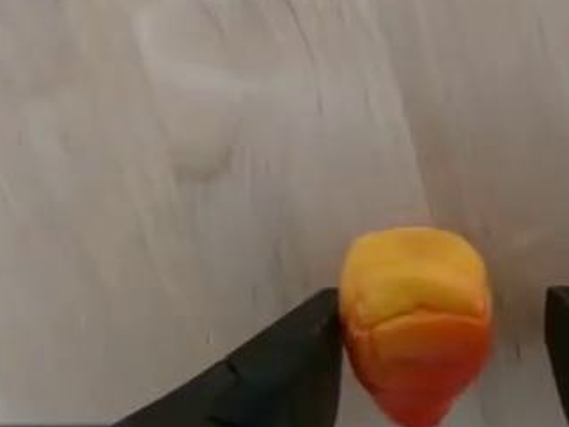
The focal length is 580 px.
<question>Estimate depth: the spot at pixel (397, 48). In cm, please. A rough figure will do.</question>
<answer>11 cm</answer>
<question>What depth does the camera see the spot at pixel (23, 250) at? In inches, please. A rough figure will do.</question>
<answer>5 in</answer>
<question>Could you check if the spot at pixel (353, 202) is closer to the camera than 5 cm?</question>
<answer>no</answer>
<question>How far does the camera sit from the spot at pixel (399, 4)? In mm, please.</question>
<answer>109 mm</answer>
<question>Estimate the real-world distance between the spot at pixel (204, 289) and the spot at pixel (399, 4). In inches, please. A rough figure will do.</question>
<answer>3 in</answer>
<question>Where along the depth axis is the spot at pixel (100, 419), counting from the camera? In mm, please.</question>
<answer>127 mm</answer>
